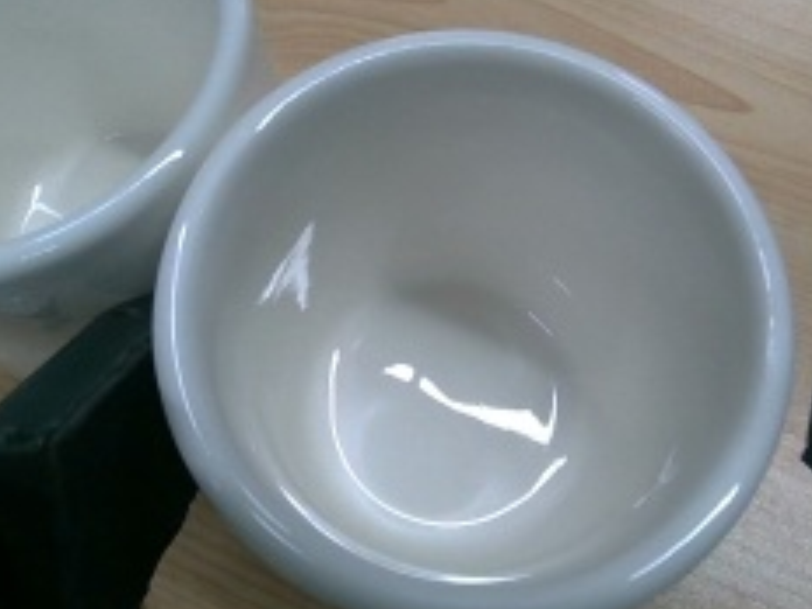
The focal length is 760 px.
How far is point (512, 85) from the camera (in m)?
0.087
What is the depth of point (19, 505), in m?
0.066
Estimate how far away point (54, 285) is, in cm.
8.0
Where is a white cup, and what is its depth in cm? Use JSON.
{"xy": [488, 257], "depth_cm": 10.6}
